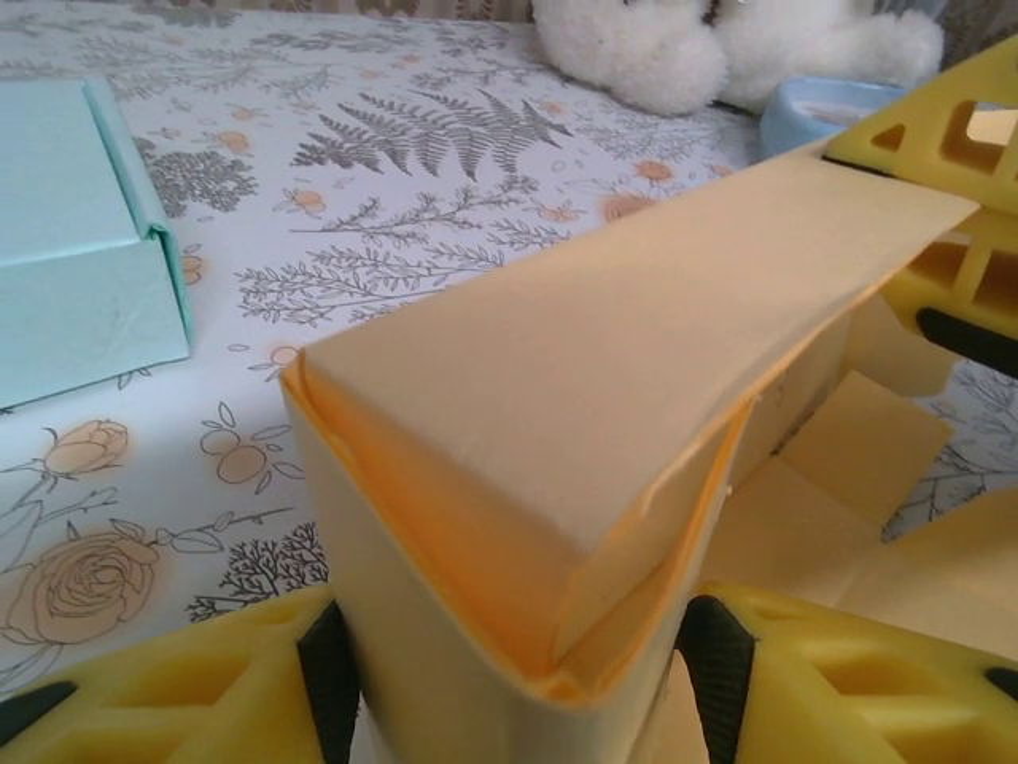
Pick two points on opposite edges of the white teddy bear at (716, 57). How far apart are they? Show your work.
True size ~ 22.8 cm
Edge pixels: (549, 57), (940, 57)
Size in the image = 940 - 549 = 391 px
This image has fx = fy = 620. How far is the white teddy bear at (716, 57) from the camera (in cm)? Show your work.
Distance from the camera = focal length * true size / size in the image = 620 * 22.8 / 391 = 36.2 cm
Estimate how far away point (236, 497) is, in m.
0.159
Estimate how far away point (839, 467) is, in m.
0.199
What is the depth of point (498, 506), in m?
0.046
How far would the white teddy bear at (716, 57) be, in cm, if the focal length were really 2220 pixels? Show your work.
Distance from the camera = focal length * true size / size in the image = 2220 * 22.8 / 391 = 129.5 cm
